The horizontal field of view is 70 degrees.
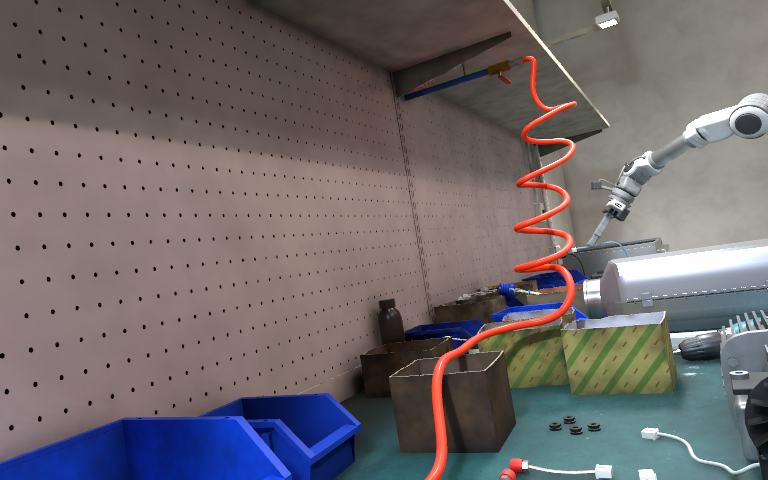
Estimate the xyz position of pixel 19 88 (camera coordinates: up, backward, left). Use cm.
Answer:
(14.4, -52.4, 34.7)

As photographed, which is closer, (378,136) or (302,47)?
(302,47)

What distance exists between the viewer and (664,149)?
4.934ft

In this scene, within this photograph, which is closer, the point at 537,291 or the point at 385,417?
the point at 385,417

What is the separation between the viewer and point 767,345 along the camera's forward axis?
47.1 cm

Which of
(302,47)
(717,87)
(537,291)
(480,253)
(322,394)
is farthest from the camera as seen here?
(717,87)

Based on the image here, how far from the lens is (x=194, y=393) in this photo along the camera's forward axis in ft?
2.11

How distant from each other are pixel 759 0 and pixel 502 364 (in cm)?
322.4

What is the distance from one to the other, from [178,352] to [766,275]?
826mm

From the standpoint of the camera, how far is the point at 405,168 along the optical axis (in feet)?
4.08

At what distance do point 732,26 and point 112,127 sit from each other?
334.4 cm

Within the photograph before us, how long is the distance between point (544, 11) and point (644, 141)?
3.334 ft

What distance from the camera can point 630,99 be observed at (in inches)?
125.74

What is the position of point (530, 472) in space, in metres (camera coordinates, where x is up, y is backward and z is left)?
(-0.211, -0.500, -0.133)

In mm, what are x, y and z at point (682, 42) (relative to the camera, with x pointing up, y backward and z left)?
(1097, -3058, -1658)

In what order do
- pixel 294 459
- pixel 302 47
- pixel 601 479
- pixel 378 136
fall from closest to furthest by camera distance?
1. pixel 601 479
2. pixel 294 459
3. pixel 302 47
4. pixel 378 136

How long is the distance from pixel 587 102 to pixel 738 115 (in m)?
0.59

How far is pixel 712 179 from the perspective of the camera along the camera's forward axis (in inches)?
118.60

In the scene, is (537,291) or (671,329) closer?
(671,329)

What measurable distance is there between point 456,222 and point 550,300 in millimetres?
354

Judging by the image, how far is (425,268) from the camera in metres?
1.25

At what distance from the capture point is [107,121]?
0.60 m

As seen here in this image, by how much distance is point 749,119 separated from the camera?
50.72 inches
